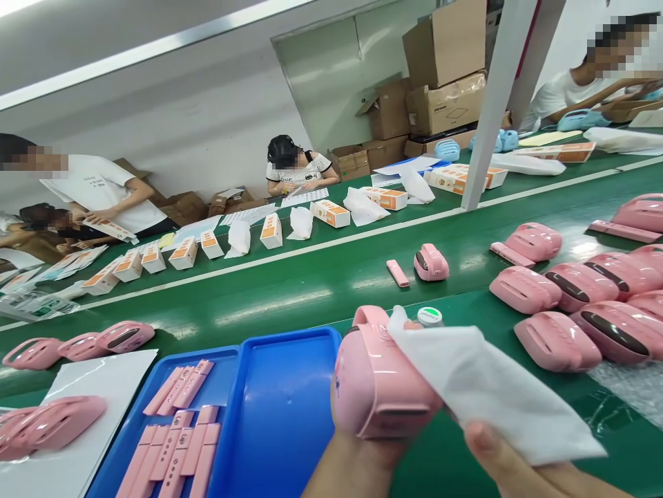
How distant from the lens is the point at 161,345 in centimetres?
66.8

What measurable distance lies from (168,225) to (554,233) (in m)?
2.066

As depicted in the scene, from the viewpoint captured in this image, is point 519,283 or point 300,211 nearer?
point 519,283

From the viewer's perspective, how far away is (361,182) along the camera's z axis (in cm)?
303.0

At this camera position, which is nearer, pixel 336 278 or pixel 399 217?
pixel 336 278

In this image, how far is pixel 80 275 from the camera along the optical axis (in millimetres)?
1318

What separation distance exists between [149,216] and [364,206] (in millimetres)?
1554

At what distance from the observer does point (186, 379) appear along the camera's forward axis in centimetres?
51.9

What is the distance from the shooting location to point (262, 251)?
0.991m

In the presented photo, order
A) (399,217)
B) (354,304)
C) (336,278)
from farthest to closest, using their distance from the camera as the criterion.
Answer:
1. (399,217)
2. (336,278)
3. (354,304)

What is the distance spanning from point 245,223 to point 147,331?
2.340ft

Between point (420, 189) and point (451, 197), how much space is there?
0.160 metres

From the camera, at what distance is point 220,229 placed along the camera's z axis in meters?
1.273

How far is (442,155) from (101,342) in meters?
1.893

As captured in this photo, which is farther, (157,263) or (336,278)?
(157,263)

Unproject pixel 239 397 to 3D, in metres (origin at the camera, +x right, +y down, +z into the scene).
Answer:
(-0.201, 0.432, 0.461)

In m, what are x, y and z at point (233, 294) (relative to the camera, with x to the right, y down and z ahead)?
(-0.360, 0.220, 0.772)

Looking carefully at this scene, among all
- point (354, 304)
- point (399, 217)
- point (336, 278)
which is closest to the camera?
point (354, 304)

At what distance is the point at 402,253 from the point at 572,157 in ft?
3.137

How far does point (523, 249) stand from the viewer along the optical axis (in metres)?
0.620

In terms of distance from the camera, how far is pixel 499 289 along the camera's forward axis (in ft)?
1.706

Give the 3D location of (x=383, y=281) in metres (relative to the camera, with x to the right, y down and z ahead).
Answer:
(0.158, 0.133, 0.668)

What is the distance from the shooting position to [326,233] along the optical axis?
1.001 meters
